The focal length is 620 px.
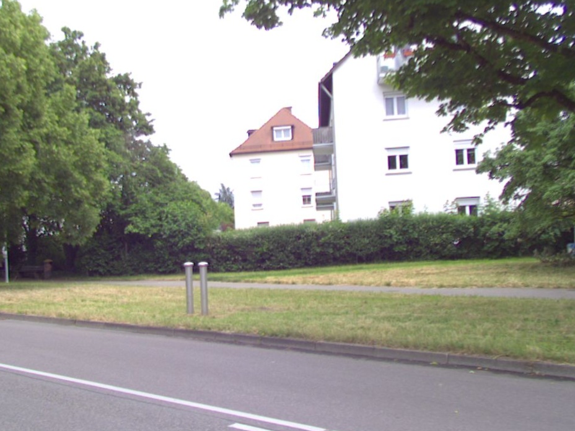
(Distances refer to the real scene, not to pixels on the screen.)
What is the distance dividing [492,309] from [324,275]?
579 inches

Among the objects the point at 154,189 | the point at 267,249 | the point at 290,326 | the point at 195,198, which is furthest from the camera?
the point at 154,189

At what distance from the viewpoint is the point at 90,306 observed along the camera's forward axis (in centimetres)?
1632

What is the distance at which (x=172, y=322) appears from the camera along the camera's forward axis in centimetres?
1163

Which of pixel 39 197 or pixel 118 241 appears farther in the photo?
pixel 118 241

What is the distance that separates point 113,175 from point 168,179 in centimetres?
504

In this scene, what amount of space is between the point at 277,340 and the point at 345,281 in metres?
14.6

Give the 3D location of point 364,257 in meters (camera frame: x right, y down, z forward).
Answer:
(3.52, 1.92, 29.39)

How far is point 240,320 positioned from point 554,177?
15310mm

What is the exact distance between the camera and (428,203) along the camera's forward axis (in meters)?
32.6

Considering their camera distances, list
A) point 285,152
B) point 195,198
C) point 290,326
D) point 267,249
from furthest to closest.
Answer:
point 285,152 > point 195,198 > point 267,249 > point 290,326

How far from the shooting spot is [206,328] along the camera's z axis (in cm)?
1087

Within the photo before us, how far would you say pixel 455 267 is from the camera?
83.4 ft

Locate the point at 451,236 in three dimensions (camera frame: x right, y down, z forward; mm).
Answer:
(7356, 981, 29197)

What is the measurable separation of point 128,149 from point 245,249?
12244mm

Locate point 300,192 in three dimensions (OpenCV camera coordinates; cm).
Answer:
(99, -191, 5446)

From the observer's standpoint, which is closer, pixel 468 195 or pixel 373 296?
pixel 373 296

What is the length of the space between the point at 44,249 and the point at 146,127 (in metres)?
13.3

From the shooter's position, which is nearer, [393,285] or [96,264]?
[393,285]

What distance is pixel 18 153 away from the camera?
18372 millimetres

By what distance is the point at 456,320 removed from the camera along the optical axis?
33.8 ft

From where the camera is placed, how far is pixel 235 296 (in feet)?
60.4

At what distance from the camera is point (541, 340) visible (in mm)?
8514
